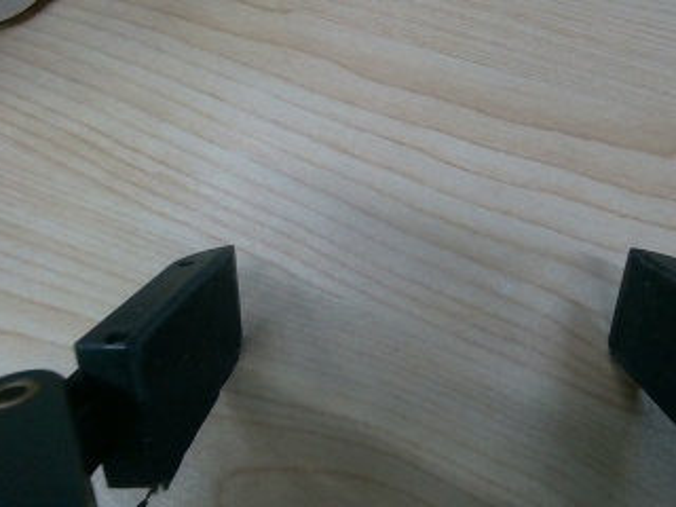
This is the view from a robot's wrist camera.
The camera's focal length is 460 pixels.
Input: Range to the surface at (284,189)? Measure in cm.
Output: 12.3 centimetres
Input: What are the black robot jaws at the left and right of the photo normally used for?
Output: gripping objects
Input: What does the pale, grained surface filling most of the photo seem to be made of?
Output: wood
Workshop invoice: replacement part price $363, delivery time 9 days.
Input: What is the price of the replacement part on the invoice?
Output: $363
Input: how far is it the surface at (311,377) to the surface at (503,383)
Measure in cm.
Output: 4.1 centimetres
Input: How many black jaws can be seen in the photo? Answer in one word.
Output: Two
